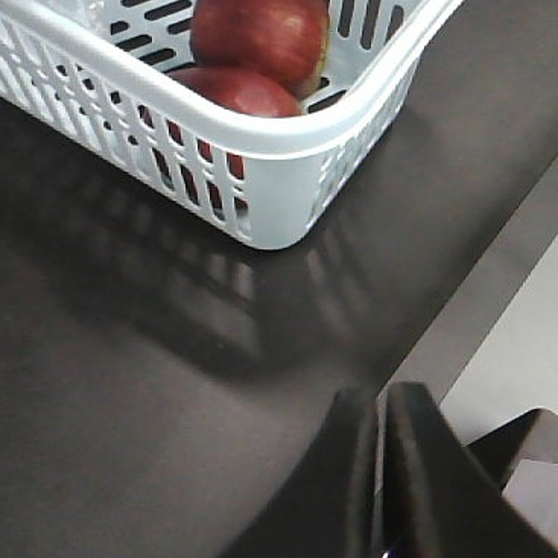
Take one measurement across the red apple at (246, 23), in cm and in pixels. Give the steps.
Actual size: about 7.6 cm
Edges: (194, 6), (326, 50)
Apparent size = sqrt((326 - 194)^2 + (50 - 6)^2) = 139 px
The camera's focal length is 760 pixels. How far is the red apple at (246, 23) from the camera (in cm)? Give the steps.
Depth = focal length * actual size / apparent size = 760 * 7.6 / 139 = 41.6 cm
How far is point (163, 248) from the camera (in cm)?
41.5
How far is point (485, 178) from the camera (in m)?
0.468
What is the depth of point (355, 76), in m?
0.479
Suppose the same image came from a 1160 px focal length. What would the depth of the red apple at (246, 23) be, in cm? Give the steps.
Depth = focal length * actual size / apparent size = 1160 * 7.6 / 139 = 63.4 cm
